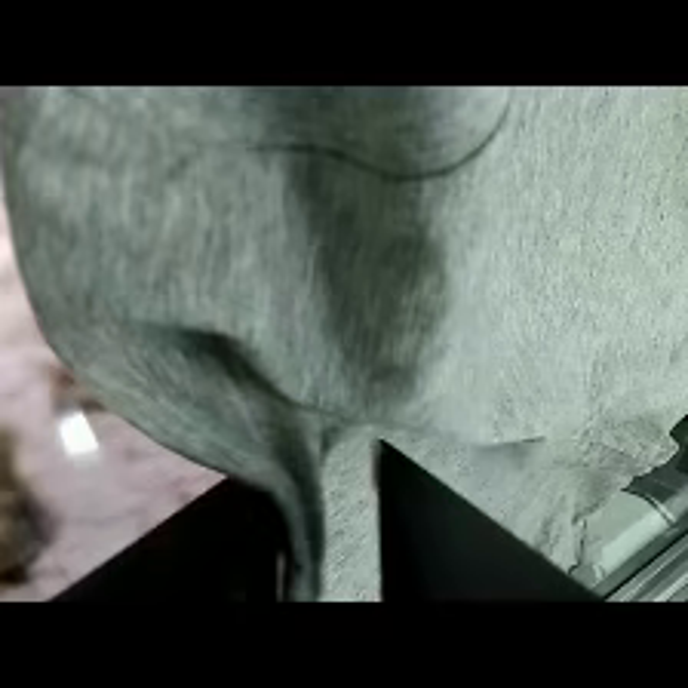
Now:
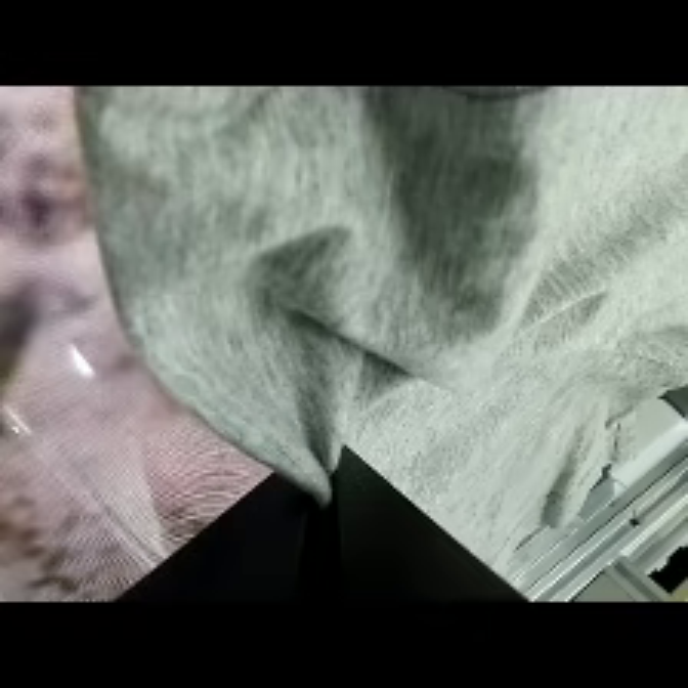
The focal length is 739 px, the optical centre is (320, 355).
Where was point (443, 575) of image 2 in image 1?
on the gripper
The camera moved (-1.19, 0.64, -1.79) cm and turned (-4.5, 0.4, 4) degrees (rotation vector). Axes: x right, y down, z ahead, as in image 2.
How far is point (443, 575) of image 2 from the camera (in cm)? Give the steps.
Same point in image 1: it moves with the camera, so can't triangulate
Depth ≈ 11.2 cm
